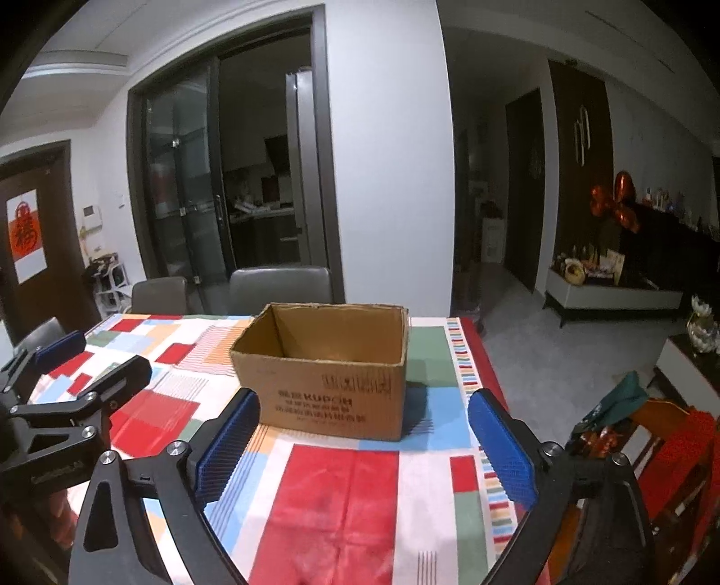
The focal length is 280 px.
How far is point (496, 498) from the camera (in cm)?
26.4
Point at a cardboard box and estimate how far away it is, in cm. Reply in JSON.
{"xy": [323, 368], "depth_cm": 31.8}
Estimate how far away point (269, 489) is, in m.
0.302
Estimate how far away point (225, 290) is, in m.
1.778
